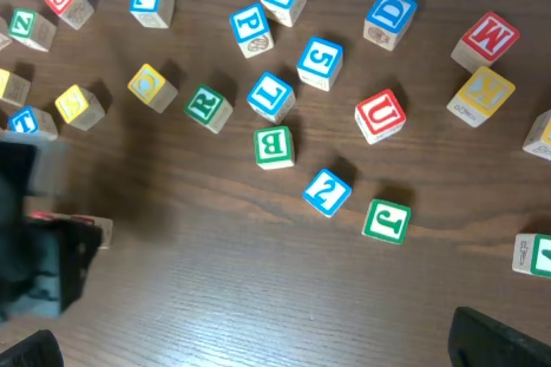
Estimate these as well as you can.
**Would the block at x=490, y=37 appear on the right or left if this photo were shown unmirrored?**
right

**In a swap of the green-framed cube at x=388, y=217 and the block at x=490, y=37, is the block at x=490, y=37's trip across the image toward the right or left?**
left

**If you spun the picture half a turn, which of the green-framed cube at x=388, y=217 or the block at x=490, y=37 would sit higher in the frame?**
the green-framed cube

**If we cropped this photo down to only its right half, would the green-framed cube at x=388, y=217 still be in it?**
yes

